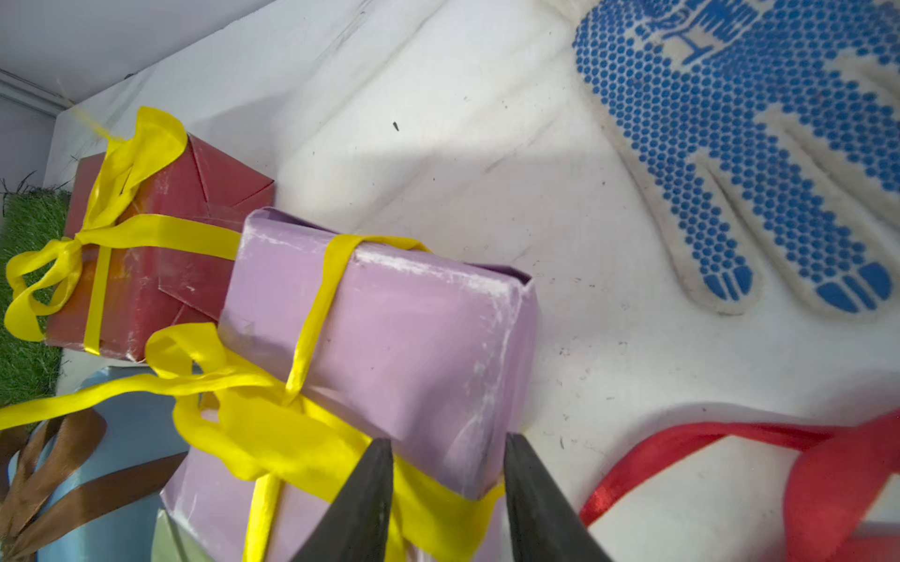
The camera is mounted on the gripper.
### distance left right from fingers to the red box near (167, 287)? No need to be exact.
17 centimeters to the left

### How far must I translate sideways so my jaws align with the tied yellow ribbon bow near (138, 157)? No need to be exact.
19 centimeters to the left

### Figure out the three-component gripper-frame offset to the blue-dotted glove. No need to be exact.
13 centimeters to the right; 9 centimeters up; 9 centimeters forward

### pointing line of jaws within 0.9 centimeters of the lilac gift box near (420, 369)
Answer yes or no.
no

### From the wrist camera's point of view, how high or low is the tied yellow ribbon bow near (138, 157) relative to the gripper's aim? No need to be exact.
6 centimeters up

